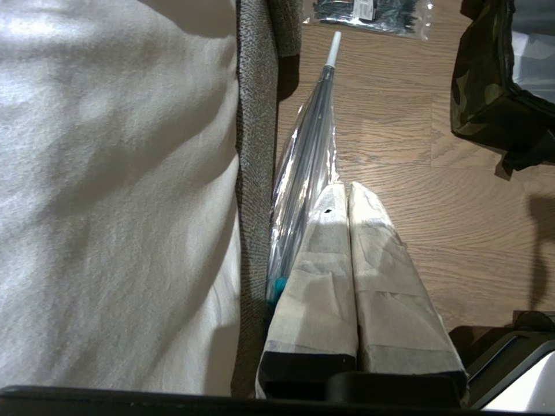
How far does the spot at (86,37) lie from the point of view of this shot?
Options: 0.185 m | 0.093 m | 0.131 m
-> 0.131 m
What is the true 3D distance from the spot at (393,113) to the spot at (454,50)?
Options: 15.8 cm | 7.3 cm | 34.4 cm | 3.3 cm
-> 15.8 cm
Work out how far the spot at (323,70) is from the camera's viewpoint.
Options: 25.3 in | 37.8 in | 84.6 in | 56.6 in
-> 25.3 in
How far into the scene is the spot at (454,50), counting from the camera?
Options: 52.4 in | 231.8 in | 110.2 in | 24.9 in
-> 24.9 in
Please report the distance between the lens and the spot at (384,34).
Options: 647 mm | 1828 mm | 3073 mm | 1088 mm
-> 647 mm
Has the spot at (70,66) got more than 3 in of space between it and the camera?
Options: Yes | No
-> Yes
